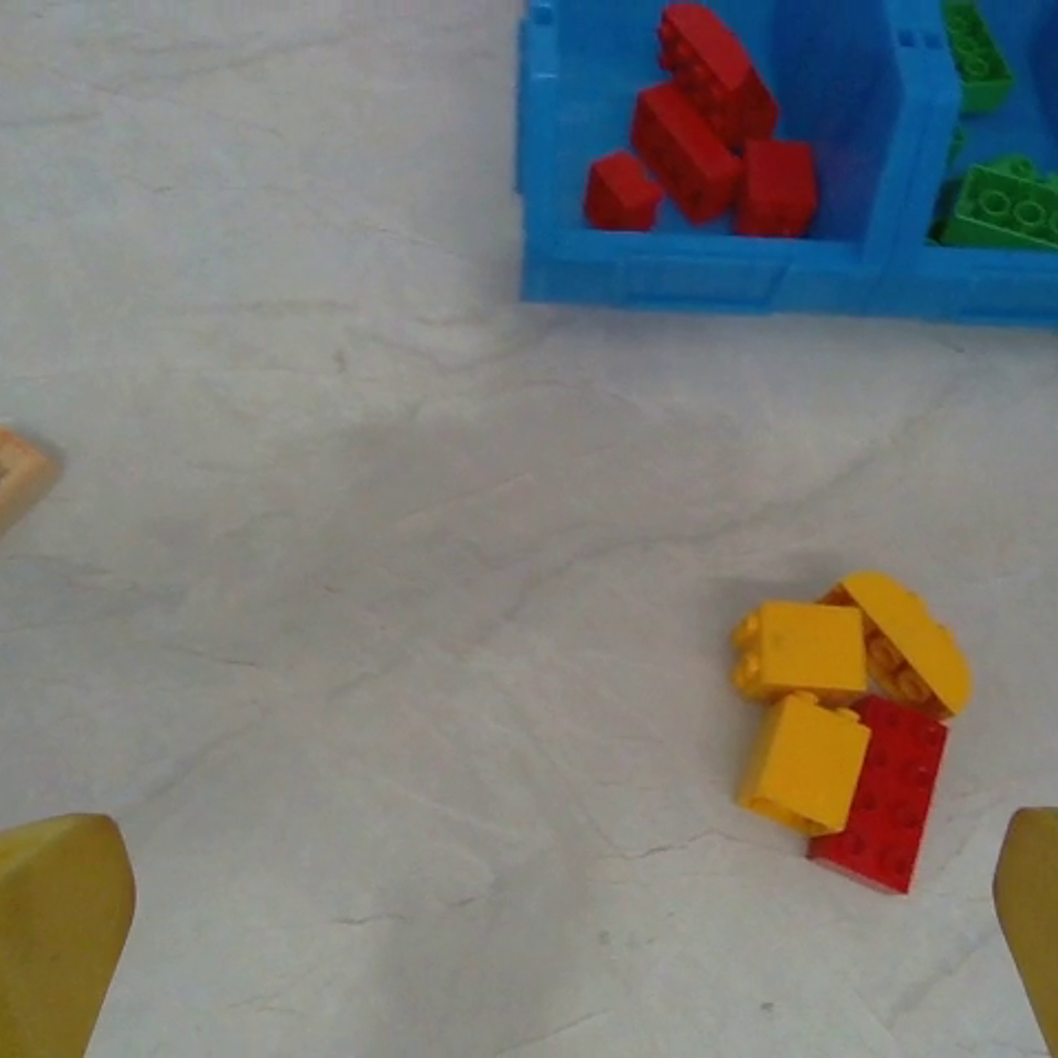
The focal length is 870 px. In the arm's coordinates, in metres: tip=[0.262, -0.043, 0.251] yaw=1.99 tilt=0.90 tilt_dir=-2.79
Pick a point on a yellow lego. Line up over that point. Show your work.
Yellow lego: pixel (803, 772)
Spot straight below the gripper: (501, 920)
Gap right in the picture ≈ 0.102 m
Gap up in the picture ≈ 0.045 m
Picture right, in the arm's axes = (cos(yaw), sin(yaw)) = (cos(1.99), sin(1.99)) = (-0.407, 0.913)
Picture up, in the arm's axes = (-sin(yaw), cos(yaw)) = (-0.913, -0.407)
Move = gap right · picture right + gap up · picture up = 0.102 · (-0.407, 0.913) + 0.045 · (-0.913, -0.407) = (-0.083, 0.075) m
New position = tip + move = (0.262, -0.043) + (-0.083, 0.075) = (0.179, 0.032) m
Distance to move = √((-0.083)² + 0.075²) = 0.112 m
Lined up before the move (within 0.02 m)? 0.112 ≥ 0.02, so no
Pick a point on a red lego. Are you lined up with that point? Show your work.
Red lego: pixel (878, 847)
Spot straight below the gripper: (501, 920)
Gap right in the picture ≈ 0.130 m
Gap up in the picture ≈ 0.022 m
Picture right, in the arm's axes = (cos(yaw), sin(yaw)) = (cos(1.99), sin(1.99)) = (-0.407, 0.913)
Picture up, in the arm's axes = (-sin(yaw), cos(yaw)) = (-0.913, -0.407)
Move = gap right · picture right + gap up · picture up = 0.130 · (-0.407, 0.913) + 0.022 · (-0.913, -0.407) = (-0.073, 0.110) m
New position = tip + move = (0.262, -0.043) + (-0.073, 0.110) = (0.189, 0.067) m
Distance to move = √((-0.073)² + 0.110²) = 0.132 m
Lined up (within 0.02 m)? 0.132 ≥ 0.02, so no
